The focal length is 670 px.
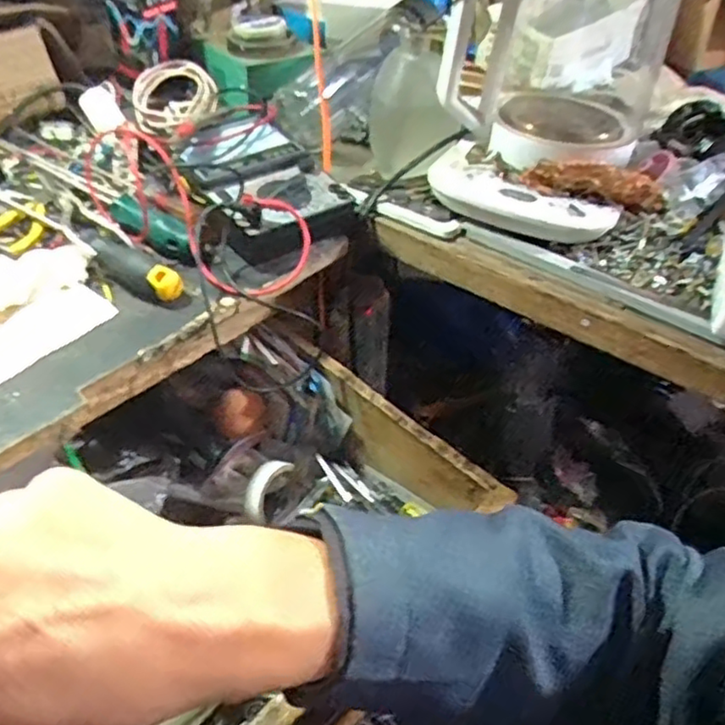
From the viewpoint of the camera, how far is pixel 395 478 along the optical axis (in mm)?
592

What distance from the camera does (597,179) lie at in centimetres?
57.4

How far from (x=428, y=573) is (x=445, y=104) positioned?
1.537 feet

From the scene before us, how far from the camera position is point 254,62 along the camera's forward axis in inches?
27.14

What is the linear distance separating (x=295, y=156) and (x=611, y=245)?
28.6 centimetres

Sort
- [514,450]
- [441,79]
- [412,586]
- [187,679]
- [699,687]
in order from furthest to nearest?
1. [514,450]
2. [441,79]
3. [699,687]
4. [412,586]
5. [187,679]

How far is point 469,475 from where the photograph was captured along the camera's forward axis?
522 mm

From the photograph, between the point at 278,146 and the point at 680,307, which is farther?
the point at 278,146

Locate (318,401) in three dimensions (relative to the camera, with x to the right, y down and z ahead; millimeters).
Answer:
(-39, 35, 603)

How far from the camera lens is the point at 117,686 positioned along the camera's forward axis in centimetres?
21.3

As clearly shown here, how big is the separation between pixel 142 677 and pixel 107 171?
51.8cm

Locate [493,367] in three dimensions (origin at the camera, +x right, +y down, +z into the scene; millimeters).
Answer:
(158, 6, 814)

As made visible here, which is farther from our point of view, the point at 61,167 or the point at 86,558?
the point at 61,167

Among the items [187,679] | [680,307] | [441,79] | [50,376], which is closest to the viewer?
[187,679]

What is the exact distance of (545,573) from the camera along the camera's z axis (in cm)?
31.2

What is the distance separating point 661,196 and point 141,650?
0.548m

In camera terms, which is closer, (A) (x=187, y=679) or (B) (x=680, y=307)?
(A) (x=187, y=679)

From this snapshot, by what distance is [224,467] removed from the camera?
60.3 centimetres

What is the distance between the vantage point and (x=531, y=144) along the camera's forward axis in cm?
59.6

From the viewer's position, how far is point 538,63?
26.93 inches

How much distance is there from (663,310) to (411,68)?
0.308 metres

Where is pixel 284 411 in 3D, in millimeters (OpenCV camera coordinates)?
(-72, 45, 616)

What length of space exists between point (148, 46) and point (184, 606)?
63.1 cm
